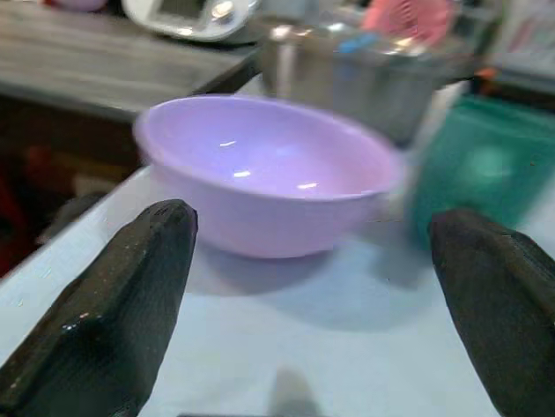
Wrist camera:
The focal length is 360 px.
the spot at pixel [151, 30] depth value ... 71.3 cm.
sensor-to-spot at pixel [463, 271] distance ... 8.3 cm.
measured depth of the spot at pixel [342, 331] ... 18.2 cm.
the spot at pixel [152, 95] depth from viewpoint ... 41.5 cm.
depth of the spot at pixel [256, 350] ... 16.5 cm.
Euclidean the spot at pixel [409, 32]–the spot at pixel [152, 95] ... 39.7 cm.
